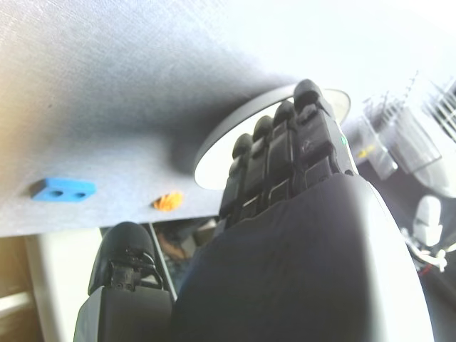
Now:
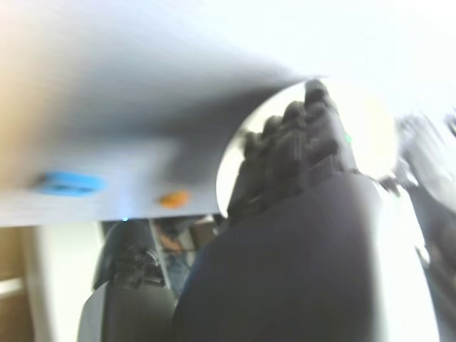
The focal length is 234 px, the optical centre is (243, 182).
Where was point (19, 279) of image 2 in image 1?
[27, 293]
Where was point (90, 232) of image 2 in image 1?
[94, 242]
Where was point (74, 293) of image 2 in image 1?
[81, 303]
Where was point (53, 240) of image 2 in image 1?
[58, 252]
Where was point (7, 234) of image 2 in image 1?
[12, 249]
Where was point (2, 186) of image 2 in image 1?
[1, 194]
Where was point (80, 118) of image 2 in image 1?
[70, 122]
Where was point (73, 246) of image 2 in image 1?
[77, 256]
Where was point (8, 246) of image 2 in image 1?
[14, 261]
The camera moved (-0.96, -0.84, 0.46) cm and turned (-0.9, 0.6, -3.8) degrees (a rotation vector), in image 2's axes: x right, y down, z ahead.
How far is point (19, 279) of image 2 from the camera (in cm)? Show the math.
In image 1: (27, 293)
Lens distortion: too large to triangulate
Estimated depth ≈ 52.3 cm
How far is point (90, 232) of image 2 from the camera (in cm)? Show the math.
In image 1: (94, 242)
Lens distortion: small
With the camera's turn undone = (94, 242) rotated by (0.9, -0.6, 3.8) degrees = (88, 228)
Disparity in y = 228 − 232 = -4 px, too small to triangulate
Estimated depth ≈ 52.9 cm
